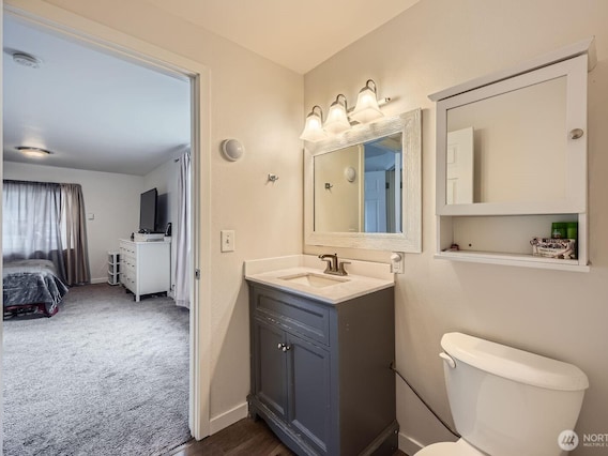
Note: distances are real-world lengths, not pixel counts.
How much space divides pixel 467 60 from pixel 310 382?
1682 millimetres

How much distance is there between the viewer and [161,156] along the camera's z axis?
474 centimetres

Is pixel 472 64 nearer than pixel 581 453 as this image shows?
No

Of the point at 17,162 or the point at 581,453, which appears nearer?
the point at 581,453

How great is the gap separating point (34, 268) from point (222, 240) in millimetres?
4209

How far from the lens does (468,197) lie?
118 centimetres

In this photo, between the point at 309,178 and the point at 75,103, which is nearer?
the point at 309,178

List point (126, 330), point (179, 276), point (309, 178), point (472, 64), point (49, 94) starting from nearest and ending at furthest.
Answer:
point (472, 64) → point (309, 178) → point (49, 94) → point (126, 330) → point (179, 276)

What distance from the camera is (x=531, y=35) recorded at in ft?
3.56

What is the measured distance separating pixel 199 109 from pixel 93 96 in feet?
5.38

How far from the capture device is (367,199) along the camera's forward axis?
170 centimetres

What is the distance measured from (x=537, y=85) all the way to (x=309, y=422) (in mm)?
1726

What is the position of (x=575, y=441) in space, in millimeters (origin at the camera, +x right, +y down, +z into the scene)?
(891, 700, 887)

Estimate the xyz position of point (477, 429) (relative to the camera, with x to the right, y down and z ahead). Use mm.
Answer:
(639, 739, 1005)

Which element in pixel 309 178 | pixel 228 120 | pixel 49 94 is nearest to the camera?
pixel 228 120

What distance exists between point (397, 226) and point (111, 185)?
6.56 m

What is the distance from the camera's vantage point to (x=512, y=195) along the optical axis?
1.08m

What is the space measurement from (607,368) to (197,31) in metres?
2.38

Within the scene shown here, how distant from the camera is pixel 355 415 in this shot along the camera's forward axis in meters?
1.28

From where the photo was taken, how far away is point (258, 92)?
1849mm

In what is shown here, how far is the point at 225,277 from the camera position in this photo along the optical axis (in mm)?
1708

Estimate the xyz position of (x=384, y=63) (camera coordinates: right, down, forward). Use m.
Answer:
(0.46, -0.93, 1.58)

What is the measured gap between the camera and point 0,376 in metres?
1.08
